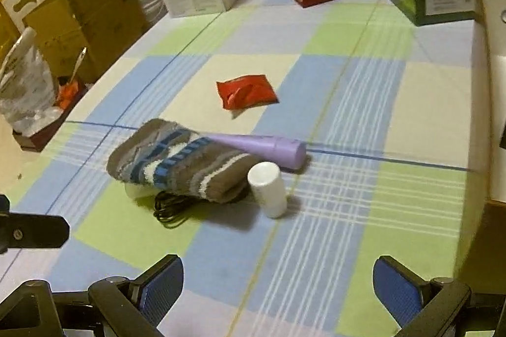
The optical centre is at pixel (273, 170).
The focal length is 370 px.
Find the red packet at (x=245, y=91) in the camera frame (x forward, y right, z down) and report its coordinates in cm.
42.1, -3.8, -9.6
